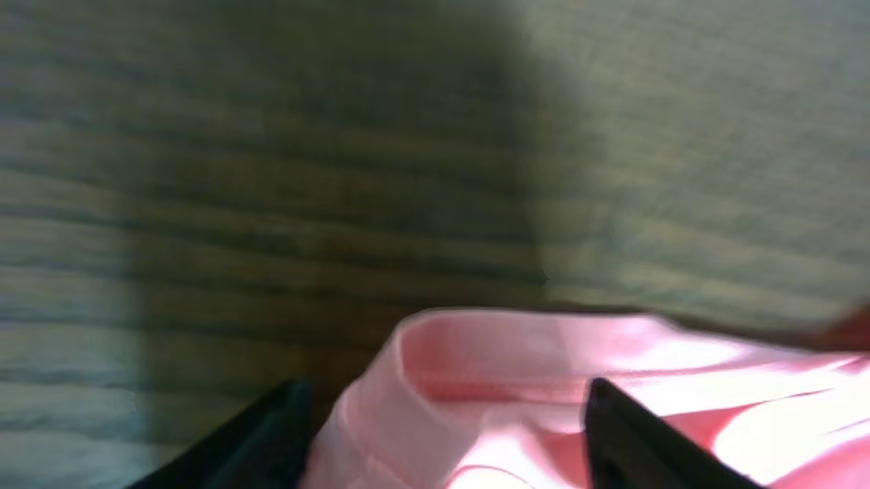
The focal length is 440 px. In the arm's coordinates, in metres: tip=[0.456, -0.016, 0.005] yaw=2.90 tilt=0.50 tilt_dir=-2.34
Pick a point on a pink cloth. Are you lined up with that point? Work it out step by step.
Pink cloth: pixel (481, 375)
Going straight down, the gripper lands at: (431, 397)
Offset right in the image ≈ 0.013 m
Offset up in the image ≈ 0.003 m
Image right, in the arm's axes = (cos(yaw), sin(yaw)) = (cos(2.90), sin(2.90)) = (-0.971, 0.239)
Image up, in the arm's axes = (-sin(yaw), cos(yaw)) = (-0.239, -0.971)
Move = offset right × image right + offset up × image up = 0.013 × (-0.971, 0.239) + 0.003 × (-0.239, -0.971) = (-0.013, 0.000) m
Goal = tip + move = (0.456, -0.016) + (-0.013, 0.000) = (0.443, -0.016) m
Length of the move = √((-0.013)² + 0.000²) = 0.013 m
Lined up (within 0.02 m)? 0.013 < 0.02, so yes
